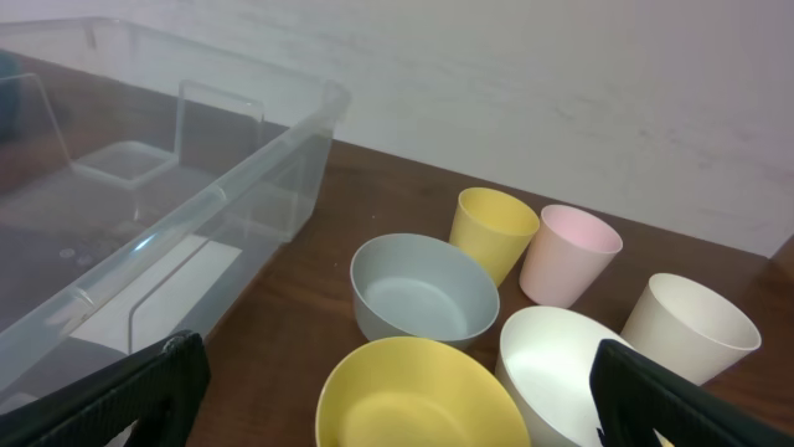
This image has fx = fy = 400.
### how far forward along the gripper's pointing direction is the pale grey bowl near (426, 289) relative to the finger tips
23.9cm forward.

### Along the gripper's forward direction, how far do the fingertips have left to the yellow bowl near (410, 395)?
I'd say 12.7cm.

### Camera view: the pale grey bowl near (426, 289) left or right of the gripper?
Pretty sure it's right.

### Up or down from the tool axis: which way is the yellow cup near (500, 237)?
Shift down.

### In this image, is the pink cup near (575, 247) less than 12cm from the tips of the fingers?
no

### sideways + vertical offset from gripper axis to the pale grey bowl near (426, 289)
It's 2.8cm to the right and 13.9cm down.

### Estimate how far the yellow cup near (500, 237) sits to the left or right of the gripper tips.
Just about 8.8cm to the right.

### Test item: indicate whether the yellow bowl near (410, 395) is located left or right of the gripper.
For the yellow bowl near (410, 395), it's right.

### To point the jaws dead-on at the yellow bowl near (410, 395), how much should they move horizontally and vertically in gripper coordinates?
It's 1.0cm to the right and 14.8cm down.

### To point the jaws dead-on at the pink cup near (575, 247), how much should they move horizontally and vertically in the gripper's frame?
Shift 15.4cm to the right and 9.2cm down.

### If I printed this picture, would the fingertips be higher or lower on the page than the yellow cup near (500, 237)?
The fingertips are lower in the picture.

